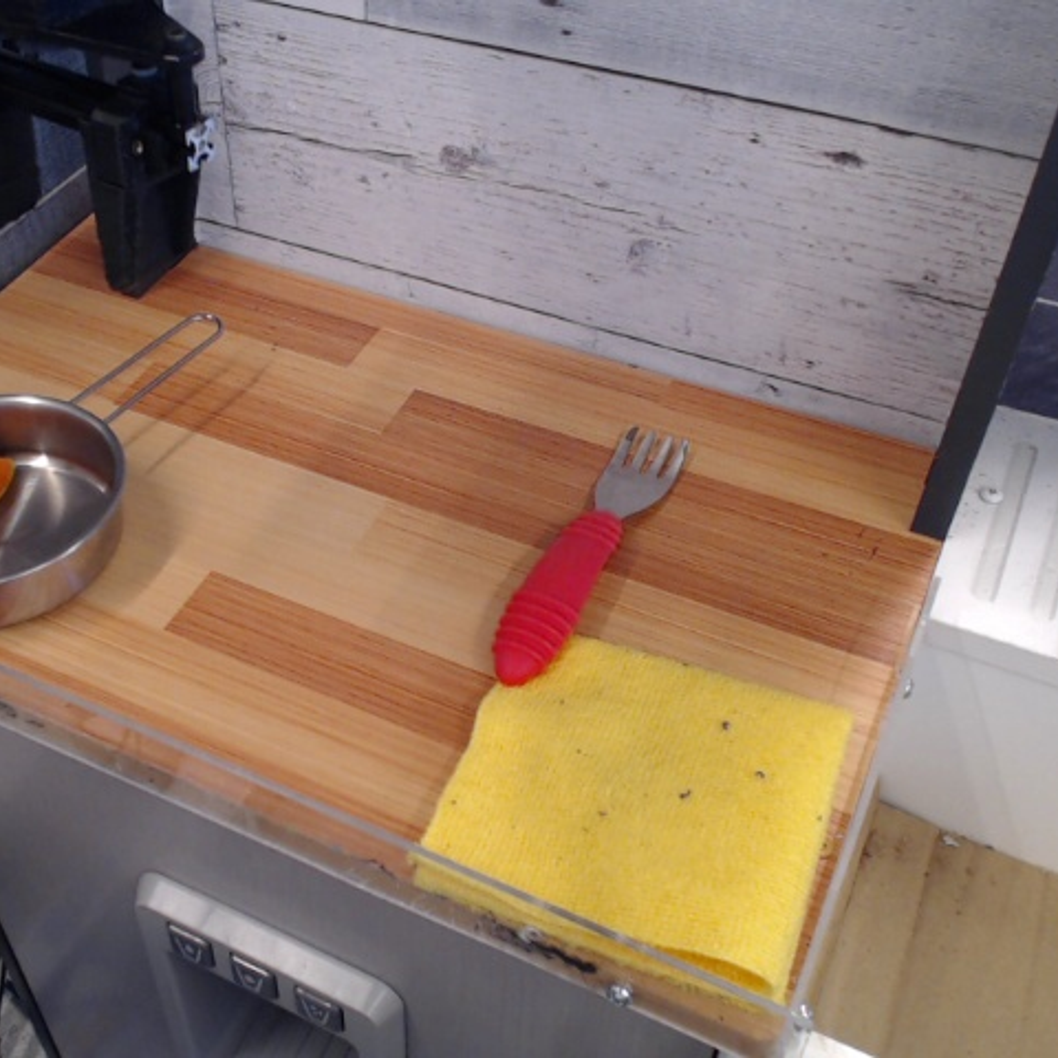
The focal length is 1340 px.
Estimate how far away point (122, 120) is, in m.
0.312
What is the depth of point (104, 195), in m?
0.328
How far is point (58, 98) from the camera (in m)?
0.333
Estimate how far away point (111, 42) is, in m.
0.308
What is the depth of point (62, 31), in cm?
31.3
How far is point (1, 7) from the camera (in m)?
0.317
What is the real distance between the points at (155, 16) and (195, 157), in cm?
3.5
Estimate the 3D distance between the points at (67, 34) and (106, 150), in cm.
2.7
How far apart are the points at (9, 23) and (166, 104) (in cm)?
4.2
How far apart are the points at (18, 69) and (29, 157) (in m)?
0.040
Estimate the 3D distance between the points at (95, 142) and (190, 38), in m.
0.033
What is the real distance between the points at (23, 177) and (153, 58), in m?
0.091
